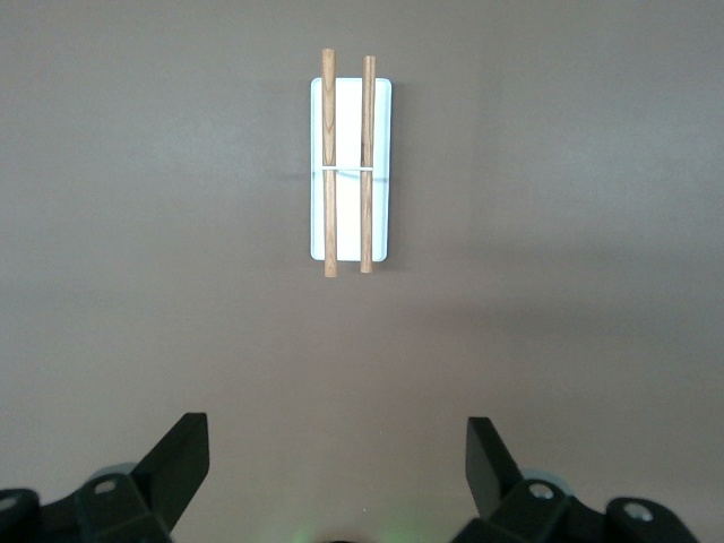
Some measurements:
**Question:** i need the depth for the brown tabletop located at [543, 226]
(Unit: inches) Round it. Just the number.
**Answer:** 24

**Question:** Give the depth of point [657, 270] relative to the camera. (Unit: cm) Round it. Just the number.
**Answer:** 60

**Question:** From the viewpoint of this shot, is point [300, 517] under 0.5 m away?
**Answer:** no

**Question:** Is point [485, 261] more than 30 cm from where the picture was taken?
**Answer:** yes

